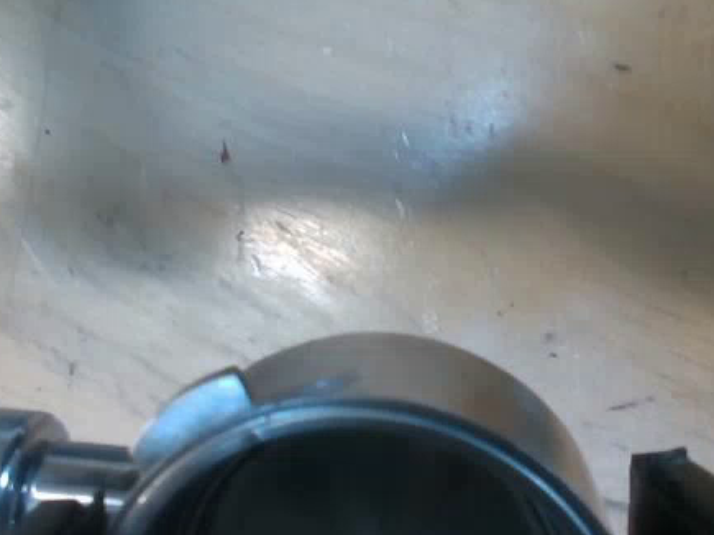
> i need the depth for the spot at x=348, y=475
12.6 cm.
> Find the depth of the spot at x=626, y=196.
24.9 cm.
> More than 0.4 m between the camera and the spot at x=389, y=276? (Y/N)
N.
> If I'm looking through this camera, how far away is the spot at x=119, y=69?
27.3 cm.
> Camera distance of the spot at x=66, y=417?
30.0 cm.
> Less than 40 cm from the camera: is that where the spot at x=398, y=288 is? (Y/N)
Y.
